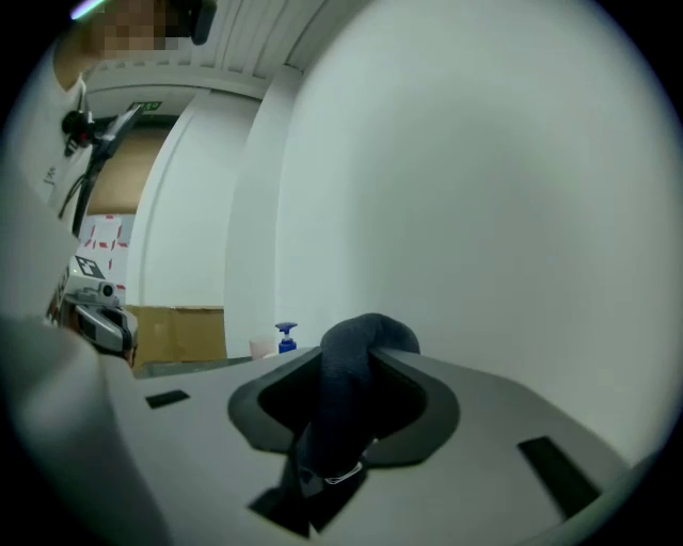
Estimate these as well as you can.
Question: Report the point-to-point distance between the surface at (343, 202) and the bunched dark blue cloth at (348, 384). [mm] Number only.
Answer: 269

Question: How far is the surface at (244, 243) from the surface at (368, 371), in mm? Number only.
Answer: 678

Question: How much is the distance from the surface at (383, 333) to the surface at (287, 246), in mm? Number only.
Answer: 490

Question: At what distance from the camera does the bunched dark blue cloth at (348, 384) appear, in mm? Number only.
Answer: 90

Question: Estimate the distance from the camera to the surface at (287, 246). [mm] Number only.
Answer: 531

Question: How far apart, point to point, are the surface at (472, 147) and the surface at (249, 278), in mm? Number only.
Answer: 717

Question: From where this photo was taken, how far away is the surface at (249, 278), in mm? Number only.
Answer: 597

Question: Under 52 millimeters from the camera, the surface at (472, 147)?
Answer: no

